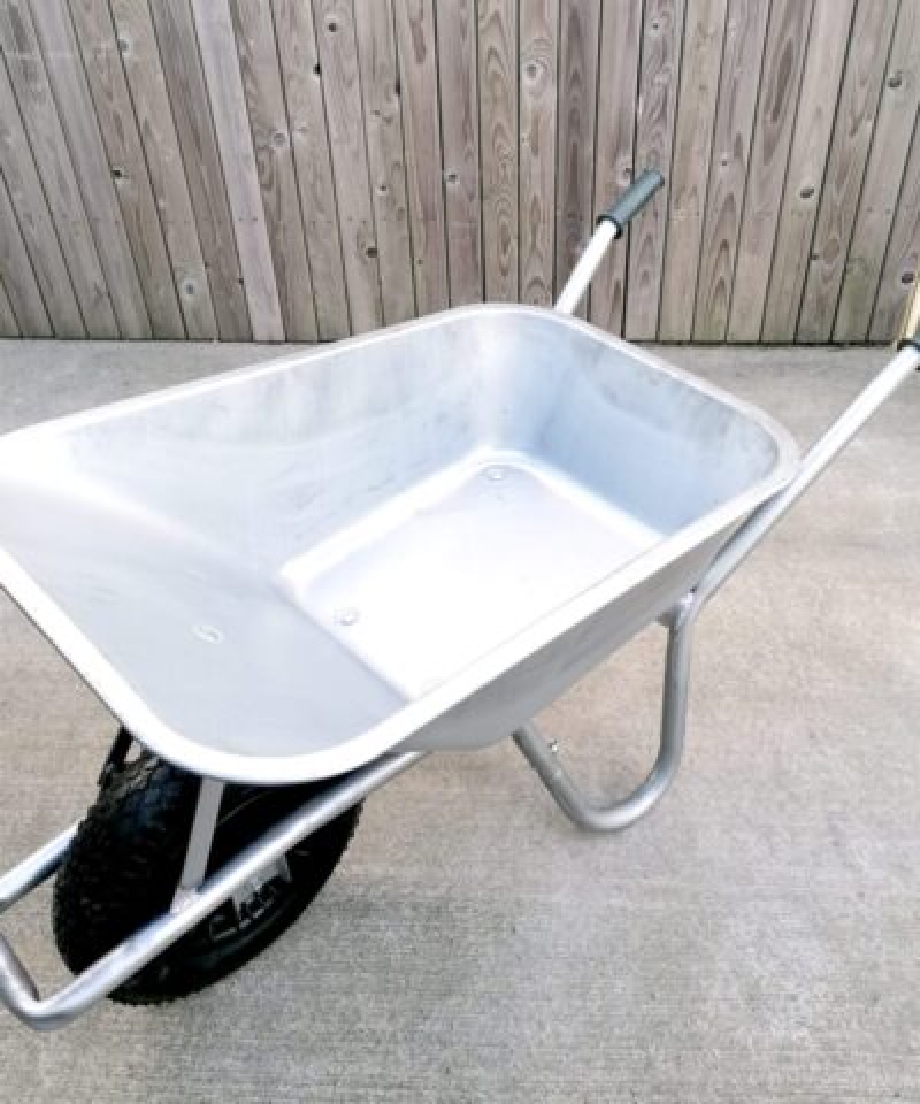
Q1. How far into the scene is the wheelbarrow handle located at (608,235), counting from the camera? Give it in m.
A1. 1.73 metres.

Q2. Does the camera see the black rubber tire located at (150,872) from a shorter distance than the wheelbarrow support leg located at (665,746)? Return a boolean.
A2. True

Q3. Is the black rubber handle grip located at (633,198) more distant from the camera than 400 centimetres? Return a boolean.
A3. False

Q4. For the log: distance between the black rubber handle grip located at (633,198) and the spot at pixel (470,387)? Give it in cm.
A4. 35 centimetres.

